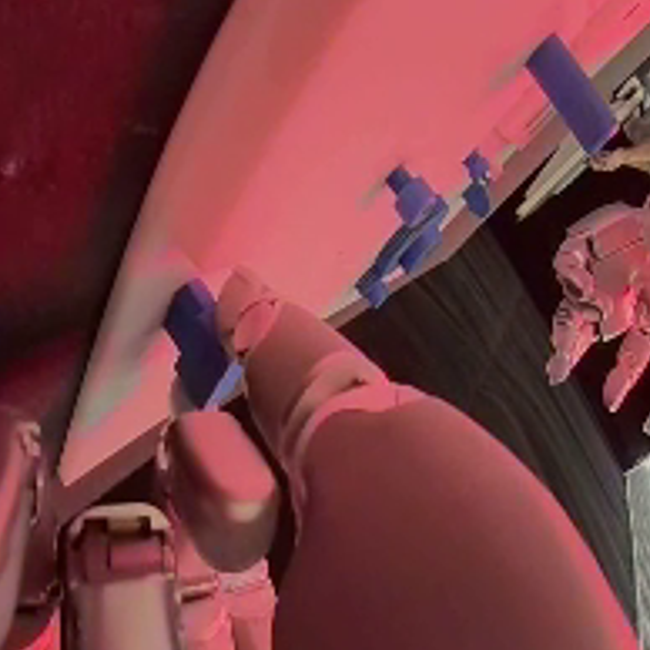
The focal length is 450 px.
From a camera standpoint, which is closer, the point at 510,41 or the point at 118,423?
the point at 510,41

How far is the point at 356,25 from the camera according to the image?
0.073m

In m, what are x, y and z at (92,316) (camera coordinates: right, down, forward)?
(-0.061, -0.004, 0.111)

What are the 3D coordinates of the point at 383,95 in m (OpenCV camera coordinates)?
(0.013, -0.042, 0.100)

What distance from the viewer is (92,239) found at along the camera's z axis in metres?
0.092

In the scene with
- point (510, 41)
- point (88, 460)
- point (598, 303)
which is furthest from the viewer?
point (598, 303)

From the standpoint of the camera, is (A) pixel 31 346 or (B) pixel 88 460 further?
(B) pixel 88 460

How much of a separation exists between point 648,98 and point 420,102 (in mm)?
1677

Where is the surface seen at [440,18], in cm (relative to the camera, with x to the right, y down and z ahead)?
(2.4, -5.2, 8.9)

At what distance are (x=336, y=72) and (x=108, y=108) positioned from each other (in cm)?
4.0

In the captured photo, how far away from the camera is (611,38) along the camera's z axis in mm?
250

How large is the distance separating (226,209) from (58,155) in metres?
0.033

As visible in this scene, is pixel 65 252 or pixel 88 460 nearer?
pixel 65 252

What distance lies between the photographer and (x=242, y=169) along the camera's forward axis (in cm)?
8.6

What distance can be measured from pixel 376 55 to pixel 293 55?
19 mm

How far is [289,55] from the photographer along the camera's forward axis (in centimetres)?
7.5

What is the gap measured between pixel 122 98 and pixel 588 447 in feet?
9.010

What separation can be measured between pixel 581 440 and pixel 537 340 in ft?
1.680

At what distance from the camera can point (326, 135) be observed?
0.096 m

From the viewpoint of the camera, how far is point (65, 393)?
0.404 feet

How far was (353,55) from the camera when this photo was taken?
0.079m

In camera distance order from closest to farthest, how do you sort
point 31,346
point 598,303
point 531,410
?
point 31,346 → point 598,303 → point 531,410

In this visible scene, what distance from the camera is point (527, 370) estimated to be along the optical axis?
2097mm
